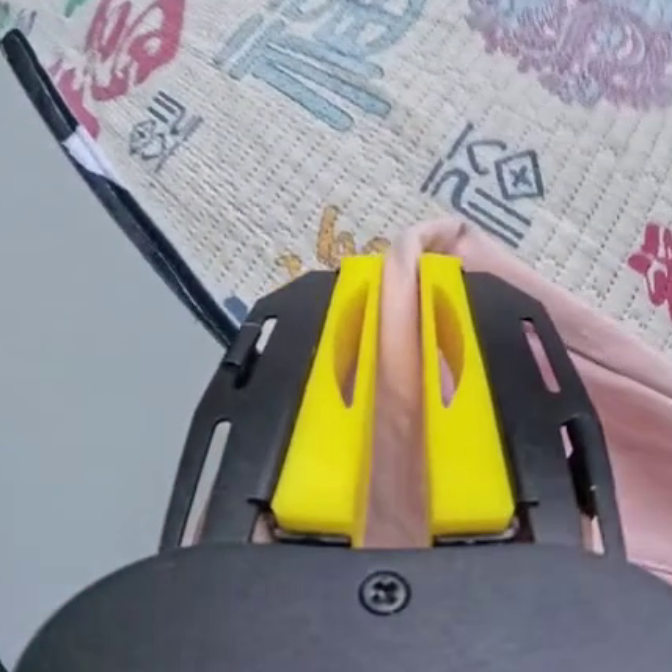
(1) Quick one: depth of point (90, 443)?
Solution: 11.5 inches
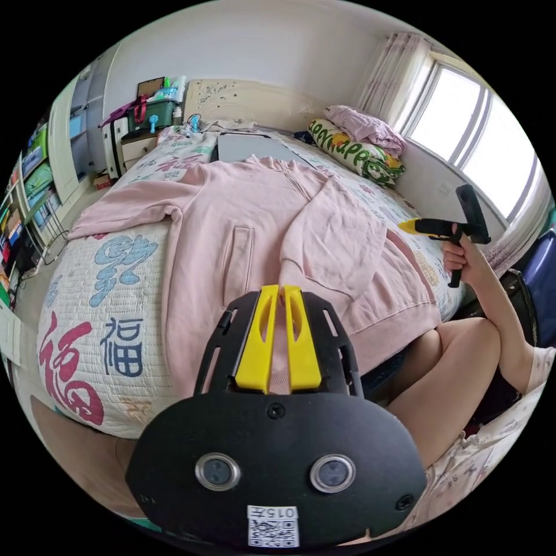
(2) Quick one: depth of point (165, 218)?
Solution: 12.8 inches
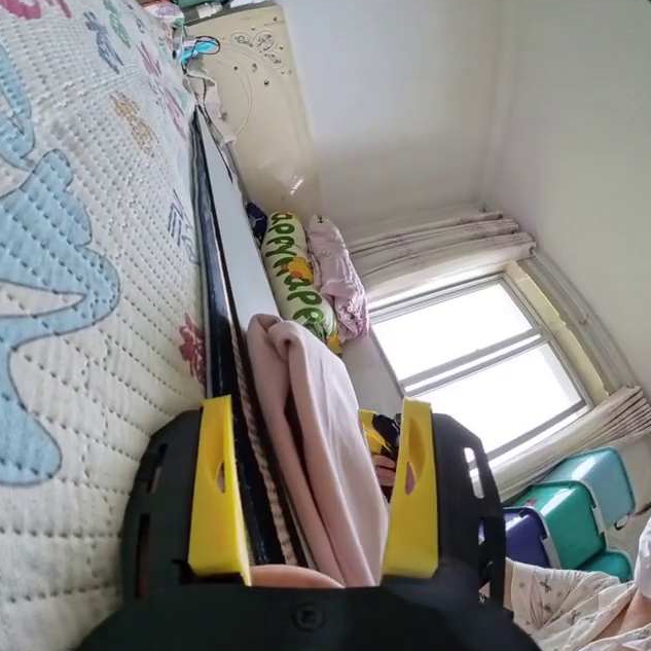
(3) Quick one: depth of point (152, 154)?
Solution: 10.5 inches
